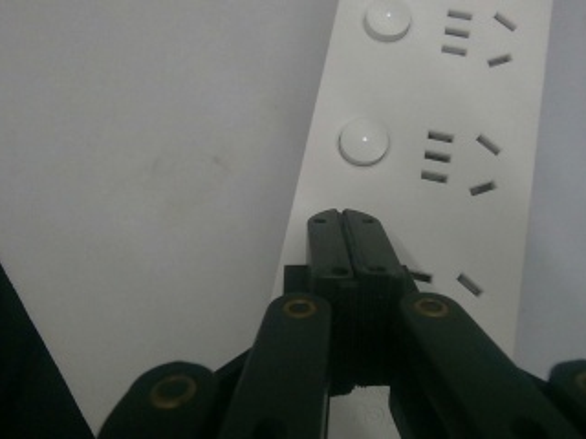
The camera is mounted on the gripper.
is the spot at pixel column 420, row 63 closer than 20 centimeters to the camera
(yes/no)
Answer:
Yes
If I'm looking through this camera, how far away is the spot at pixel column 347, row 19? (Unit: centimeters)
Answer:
Maybe 12.6 centimeters.
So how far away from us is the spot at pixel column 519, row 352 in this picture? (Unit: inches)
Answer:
Roughly 5.4 inches.
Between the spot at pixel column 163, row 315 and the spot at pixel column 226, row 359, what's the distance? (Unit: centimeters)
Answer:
Roughly 2.7 centimeters in a straight line.
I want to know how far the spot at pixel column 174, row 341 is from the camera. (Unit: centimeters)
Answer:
About 13.9 centimeters from the camera.
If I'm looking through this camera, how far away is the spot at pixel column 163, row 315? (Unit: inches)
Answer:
About 5.5 inches.
